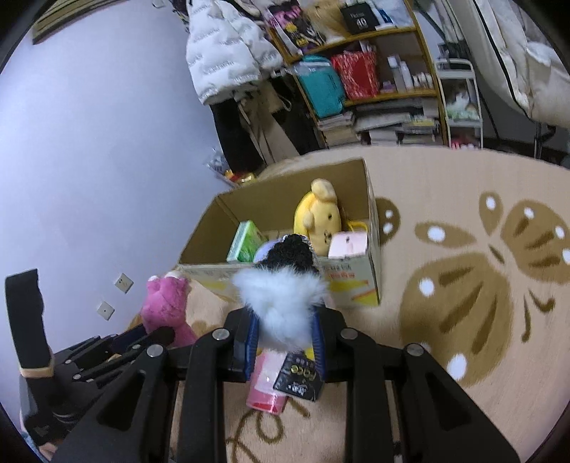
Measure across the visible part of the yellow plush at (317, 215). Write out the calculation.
Actual size ≈ 6.2 cm
Opposite edges: (298, 204), (341, 228)
Apparent size = √((341 − 298)² + (228 − 204)²) = 49 px
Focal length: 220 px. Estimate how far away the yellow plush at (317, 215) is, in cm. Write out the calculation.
Distance from the camera = focal length × actual size / apparent size = 220 × 6.2 / 49 = 27.8 cm
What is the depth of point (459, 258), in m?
0.212
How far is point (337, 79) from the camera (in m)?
0.848
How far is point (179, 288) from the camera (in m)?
0.188
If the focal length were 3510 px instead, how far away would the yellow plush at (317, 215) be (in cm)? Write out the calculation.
Distance from the camera = focal length × actual size / apparent size = 3510 × 6.2 / 49 = 444.1 cm
